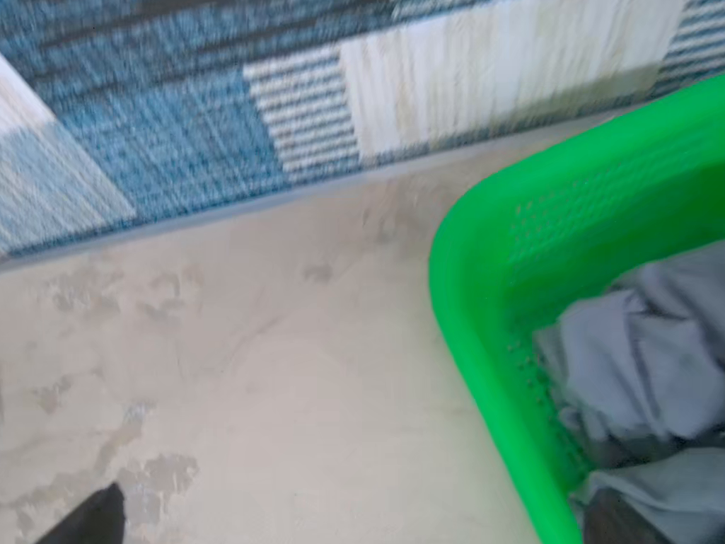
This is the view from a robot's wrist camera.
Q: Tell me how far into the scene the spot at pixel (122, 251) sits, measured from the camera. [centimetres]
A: 40.7 centimeters.
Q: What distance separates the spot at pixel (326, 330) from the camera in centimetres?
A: 34.9 centimeters.
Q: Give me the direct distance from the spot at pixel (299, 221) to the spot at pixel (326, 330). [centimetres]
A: 9.4 centimeters.
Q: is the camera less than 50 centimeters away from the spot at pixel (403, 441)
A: Yes.
